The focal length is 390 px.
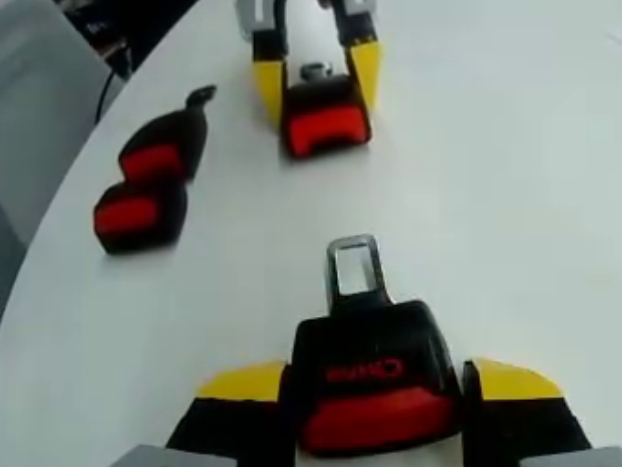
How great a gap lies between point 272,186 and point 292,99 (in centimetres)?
5.9

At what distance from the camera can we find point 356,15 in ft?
0.748

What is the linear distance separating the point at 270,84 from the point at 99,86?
324mm

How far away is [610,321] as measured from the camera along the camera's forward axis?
4.43 inches

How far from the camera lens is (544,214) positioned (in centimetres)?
15.7

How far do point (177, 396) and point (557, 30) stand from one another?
45.6 centimetres

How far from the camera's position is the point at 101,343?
16.7 cm

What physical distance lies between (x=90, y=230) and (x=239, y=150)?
121 millimetres

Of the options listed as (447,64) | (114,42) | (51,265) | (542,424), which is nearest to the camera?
(542,424)

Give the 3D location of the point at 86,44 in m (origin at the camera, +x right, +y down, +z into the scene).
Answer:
(-0.308, -0.236, 0.403)

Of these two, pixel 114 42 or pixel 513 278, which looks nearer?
pixel 513 278

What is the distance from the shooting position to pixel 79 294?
7.71 inches

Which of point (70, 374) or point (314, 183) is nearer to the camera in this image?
point (70, 374)

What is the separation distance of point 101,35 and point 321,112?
1965mm

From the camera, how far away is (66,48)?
0.377m

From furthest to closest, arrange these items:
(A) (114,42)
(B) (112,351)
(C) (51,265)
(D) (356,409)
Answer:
(A) (114,42) > (C) (51,265) > (B) (112,351) > (D) (356,409)

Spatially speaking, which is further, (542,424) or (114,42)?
(114,42)

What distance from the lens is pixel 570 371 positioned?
4.22 inches

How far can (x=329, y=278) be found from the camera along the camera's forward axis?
15.4cm

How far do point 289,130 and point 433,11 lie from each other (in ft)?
1.064

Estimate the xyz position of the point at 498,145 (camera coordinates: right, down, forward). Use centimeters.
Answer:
(10.7, -5.0, 19.9)

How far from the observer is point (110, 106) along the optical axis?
414 mm

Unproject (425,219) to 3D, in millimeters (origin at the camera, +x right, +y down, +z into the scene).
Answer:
(53, -6, 175)
